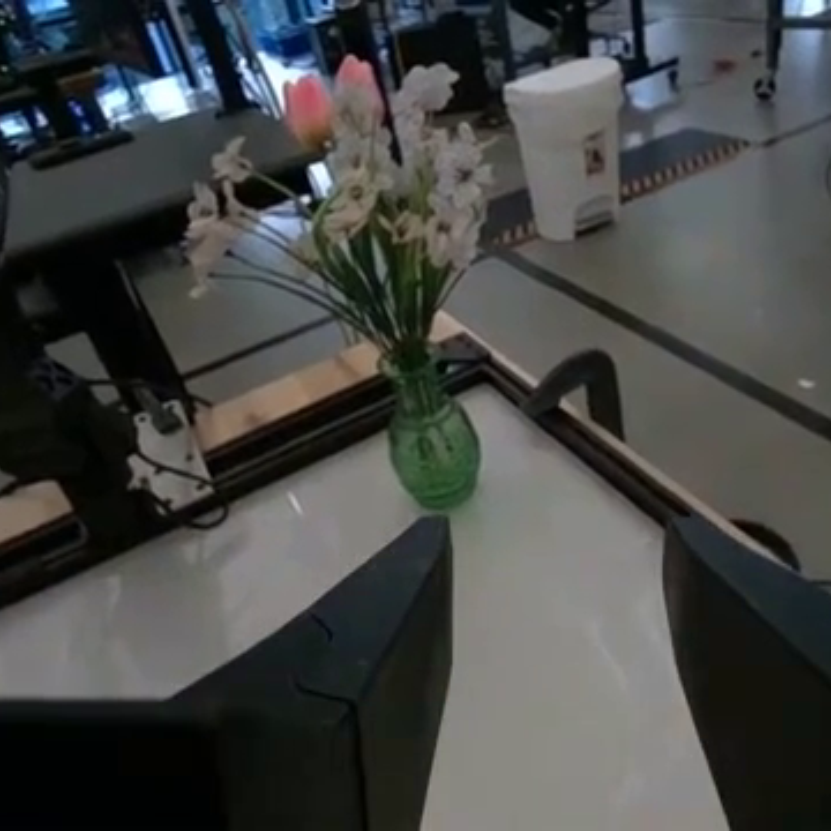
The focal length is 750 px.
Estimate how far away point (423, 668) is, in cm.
8.0
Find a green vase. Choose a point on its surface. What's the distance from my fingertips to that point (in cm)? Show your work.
Where the fingertips would meet: at (566, 547), depth ≈ 10.9 cm
Green vase: at (432, 435), depth ≈ 59.3 cm
Forward = object depth − fingertip depth = 59.3 − 10.9 = 48.4 cm
Right of the fingertips ≈ -5.9 cm
Down from the fingertips ≈ -0.6 cm
Total distance = √(forward² + right² + down²) = √(48.4² + (-5.9)² + (-0.6)²) = 48.8 cm
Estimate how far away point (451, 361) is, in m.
0.773
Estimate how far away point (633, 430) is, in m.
2.079
